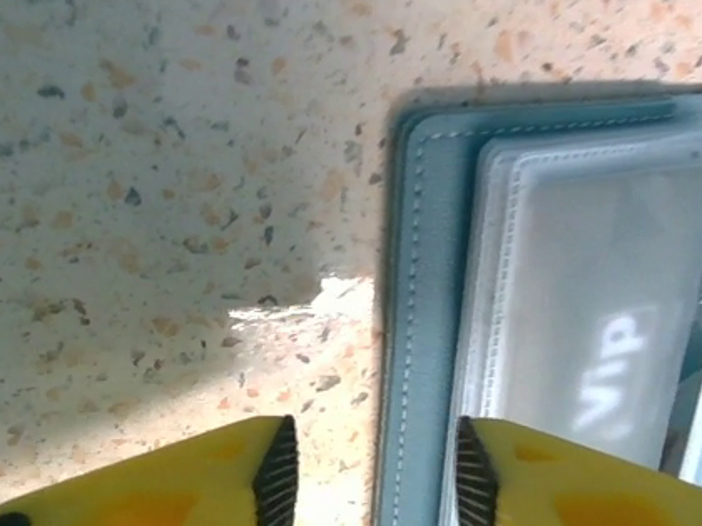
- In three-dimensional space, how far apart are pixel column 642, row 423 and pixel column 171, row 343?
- 10.0 cm
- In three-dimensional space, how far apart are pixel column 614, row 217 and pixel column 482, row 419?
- 4.6 cm
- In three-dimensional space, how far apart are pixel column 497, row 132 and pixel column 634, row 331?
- 5.2 cm
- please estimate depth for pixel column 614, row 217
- 11.1 cm
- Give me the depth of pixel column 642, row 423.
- 14.0 cm
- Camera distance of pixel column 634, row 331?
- 12.7 cm
